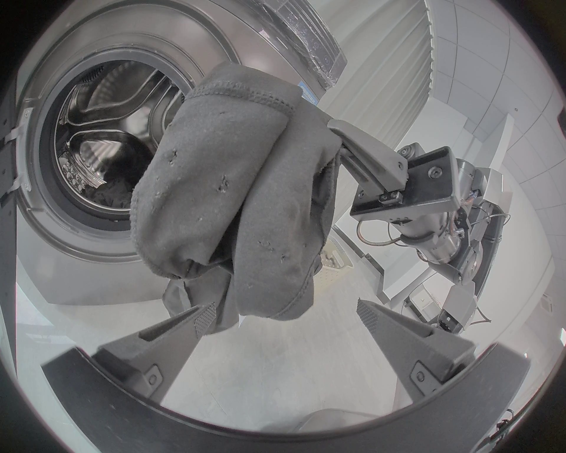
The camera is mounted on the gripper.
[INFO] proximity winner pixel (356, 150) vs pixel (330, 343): pixel (356, 150)
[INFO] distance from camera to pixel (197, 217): 2.4 inches
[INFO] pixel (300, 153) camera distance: 2.8 inches
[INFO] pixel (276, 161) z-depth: 2.7 inches
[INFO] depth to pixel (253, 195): 2.8 inches
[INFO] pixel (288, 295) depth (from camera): 3.3 inches
